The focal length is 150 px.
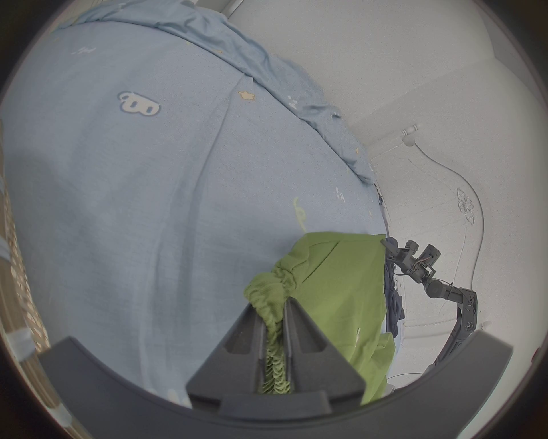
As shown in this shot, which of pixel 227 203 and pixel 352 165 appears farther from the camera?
pixel 352 165

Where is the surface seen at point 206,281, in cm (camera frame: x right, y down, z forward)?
(-5.0, 4.5, 9.9)

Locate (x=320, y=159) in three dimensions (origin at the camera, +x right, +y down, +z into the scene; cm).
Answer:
(11.7, -15.0, 34.5)

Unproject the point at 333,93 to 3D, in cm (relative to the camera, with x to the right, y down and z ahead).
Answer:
(54.6, -115.8, 105.2)

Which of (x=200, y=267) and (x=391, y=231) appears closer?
(x=200, y=267)

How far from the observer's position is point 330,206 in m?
0.284

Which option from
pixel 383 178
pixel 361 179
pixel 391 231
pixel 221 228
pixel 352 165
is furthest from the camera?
pixel 383 178

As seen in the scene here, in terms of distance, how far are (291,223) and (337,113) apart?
621mm

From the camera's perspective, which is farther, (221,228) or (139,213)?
(221,228)

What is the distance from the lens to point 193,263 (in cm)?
9.7

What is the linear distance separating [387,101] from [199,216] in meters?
1.907

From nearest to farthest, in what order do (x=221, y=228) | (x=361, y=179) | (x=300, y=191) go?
(x=221, y=228) < (x=300, y=191) < (x=361, y=179)

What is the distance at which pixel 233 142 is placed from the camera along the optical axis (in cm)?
16.3

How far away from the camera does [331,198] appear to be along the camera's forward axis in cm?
30.4

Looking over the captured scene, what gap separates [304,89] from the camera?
0.365 m

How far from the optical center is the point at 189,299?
8.7 centimetres

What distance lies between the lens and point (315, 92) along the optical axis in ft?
1.409

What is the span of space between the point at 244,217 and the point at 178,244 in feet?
0.211

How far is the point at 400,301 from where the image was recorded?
517 mm

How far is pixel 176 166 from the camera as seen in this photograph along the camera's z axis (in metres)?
0.109

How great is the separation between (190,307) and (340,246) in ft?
0.697

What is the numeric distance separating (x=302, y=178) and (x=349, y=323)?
24.9cm

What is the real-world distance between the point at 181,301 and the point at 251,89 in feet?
1.186
